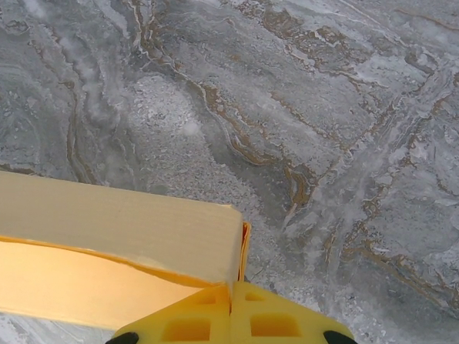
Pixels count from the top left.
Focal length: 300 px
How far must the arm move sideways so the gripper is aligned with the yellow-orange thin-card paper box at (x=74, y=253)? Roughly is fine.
49 mm to the left
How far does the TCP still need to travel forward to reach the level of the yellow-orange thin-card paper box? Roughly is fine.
6 mm
